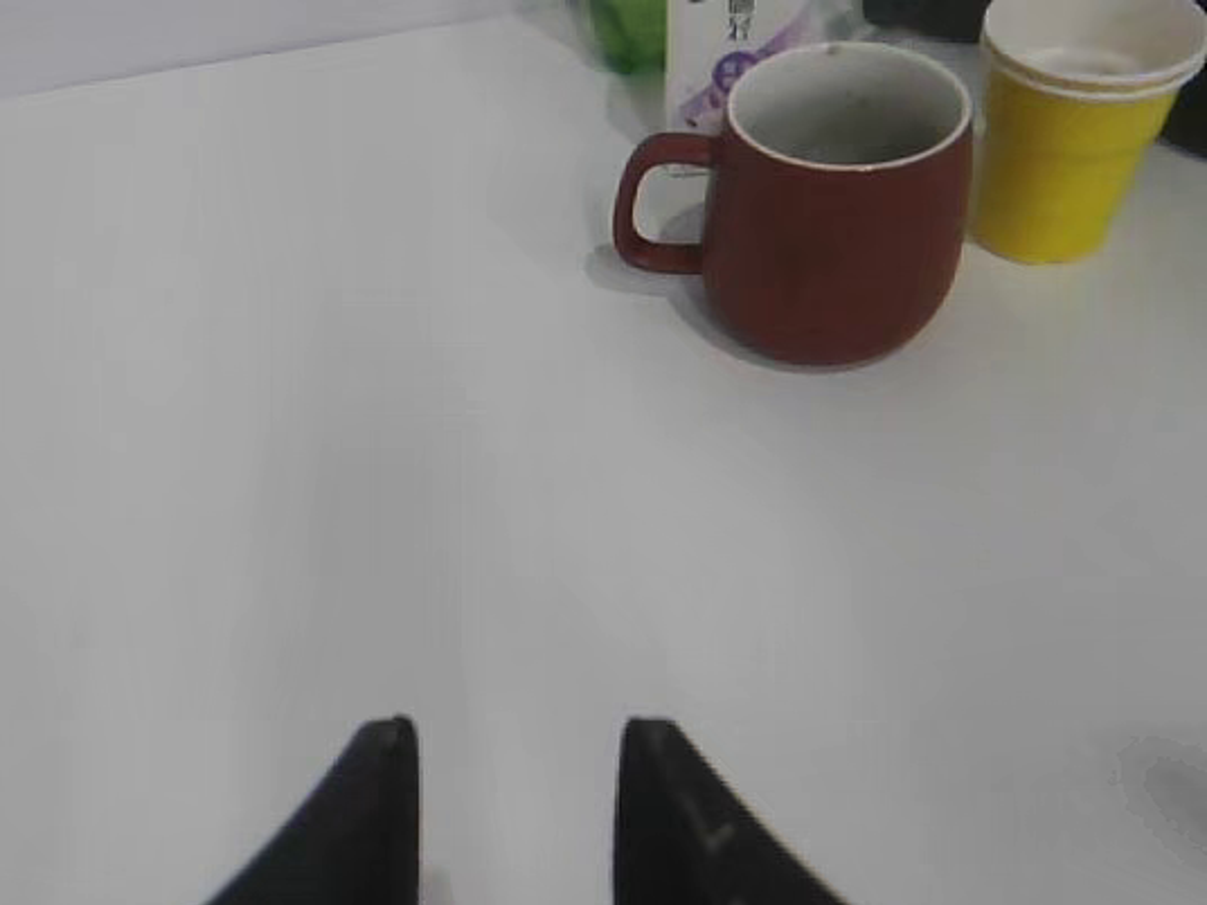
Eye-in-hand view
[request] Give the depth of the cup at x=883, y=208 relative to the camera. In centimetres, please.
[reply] 34.6 centimetres.
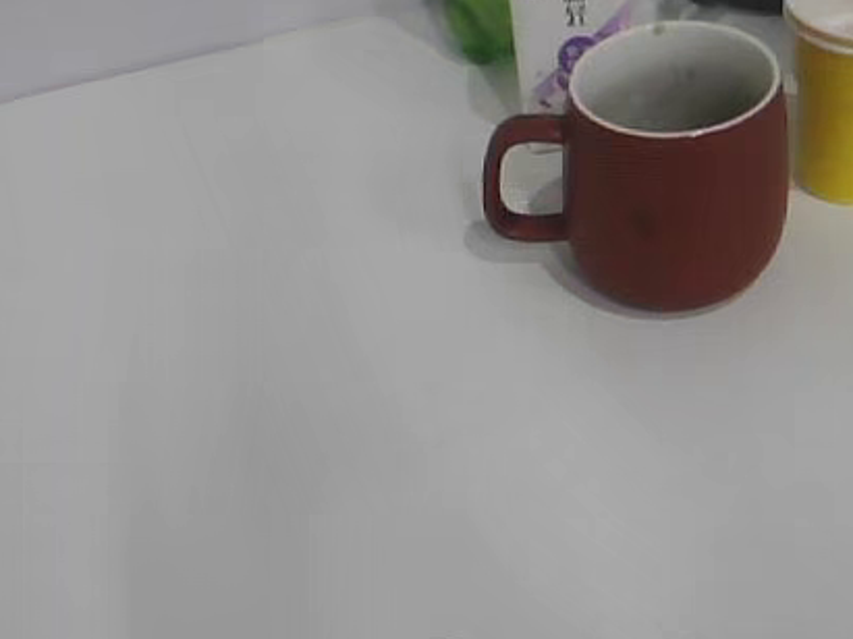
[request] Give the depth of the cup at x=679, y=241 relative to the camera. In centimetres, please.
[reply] 38.0 centimetres.
